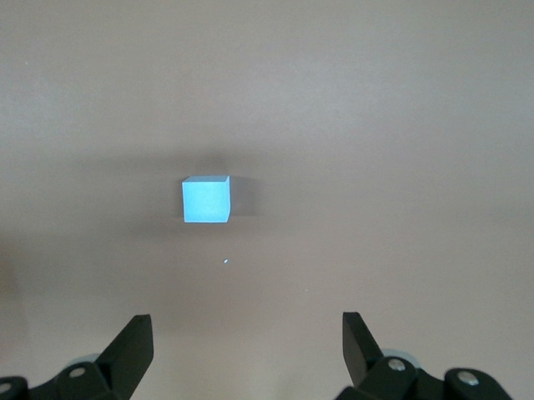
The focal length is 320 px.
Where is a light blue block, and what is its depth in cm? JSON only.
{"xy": [206, 192], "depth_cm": 45.0}
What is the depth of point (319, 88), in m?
0.48
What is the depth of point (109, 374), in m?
0.11
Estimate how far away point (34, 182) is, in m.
0.50
